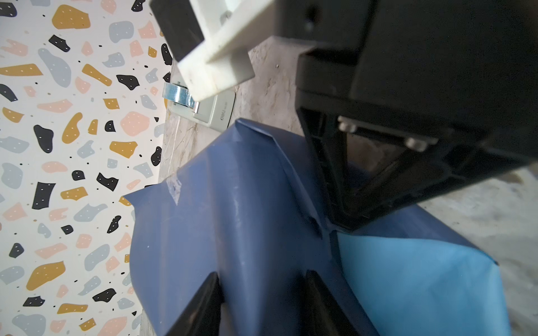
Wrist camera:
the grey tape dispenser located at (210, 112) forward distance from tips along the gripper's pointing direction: 17.9 centimeters
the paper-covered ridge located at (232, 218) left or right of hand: left
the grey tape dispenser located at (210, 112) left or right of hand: left
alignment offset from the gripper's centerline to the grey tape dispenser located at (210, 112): left 6.5 centimeters, up 5.2 centimeters
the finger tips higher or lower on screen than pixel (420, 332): higher
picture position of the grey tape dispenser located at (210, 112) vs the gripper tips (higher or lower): higher
